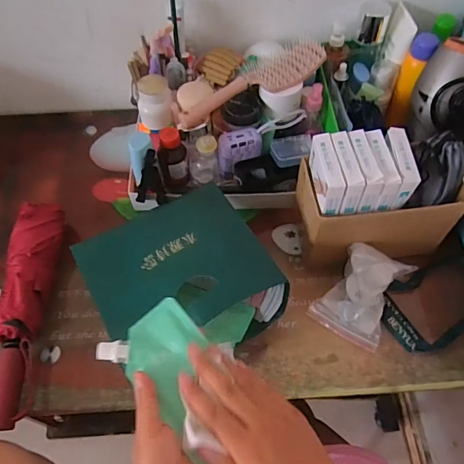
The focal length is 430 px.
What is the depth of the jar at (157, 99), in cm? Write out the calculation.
Opposite edges: (154, 74), (155, 130)
Physical size: about 8.4 cm
Apparent size = sqrt((155 - 154)^2 + (130 - 74)^2) = 56 px
Depth = focal length * physical size / apparent size = 430 * 8.4 / 56 = 64.5 cm
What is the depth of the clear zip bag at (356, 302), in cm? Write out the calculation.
Opposite edges: (381, 252), (339, 334)
Physical size: about 12.2 cm
Apparent size = sqrt((381 - 339)^2 + (334 - 252)^2) = 92 px
Depth = focal length * physical size / apparent size = 430 * 12.2 / 92 = 57.0 cm
